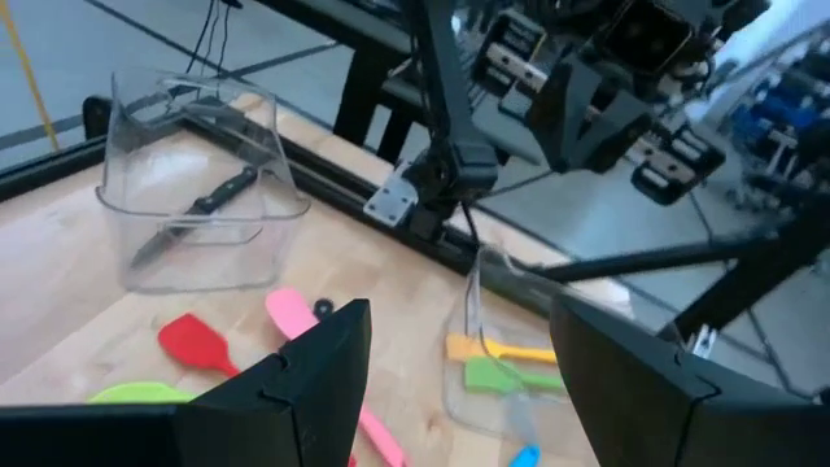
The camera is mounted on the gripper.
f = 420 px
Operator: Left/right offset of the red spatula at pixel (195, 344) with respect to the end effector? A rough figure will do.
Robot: Seen from the wrist camera, the red spatula at pixel (195, 344) is offset from the fingertips by 21 centimetres to the left.
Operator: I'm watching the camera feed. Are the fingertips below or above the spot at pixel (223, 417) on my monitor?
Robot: In the picture, the fingertips are above the spot at pixel (223, 417).
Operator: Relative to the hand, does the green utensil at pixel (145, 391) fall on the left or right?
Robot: With the gripper as reference, the green utensil at pixel (145, 391) sits to the left.
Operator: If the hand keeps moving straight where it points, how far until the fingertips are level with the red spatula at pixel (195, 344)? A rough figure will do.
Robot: Looking down the gripper's axis, the fingertips are behind the red spatula at pixel (195, 344) by 21 centimetres.
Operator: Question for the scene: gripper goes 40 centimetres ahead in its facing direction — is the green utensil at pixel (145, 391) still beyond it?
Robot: No.
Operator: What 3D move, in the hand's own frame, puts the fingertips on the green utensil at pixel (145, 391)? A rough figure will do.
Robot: The hand-frame displacement from the fingertips to the green utensil at pixel (145, 391) is 22 centimetres to the left, 16 centimetres down and 16 centimetres forward.
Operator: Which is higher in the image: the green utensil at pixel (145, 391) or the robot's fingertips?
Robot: In the image, the robot's fingertips appear higher than the green utensil at pixel (145, 391).
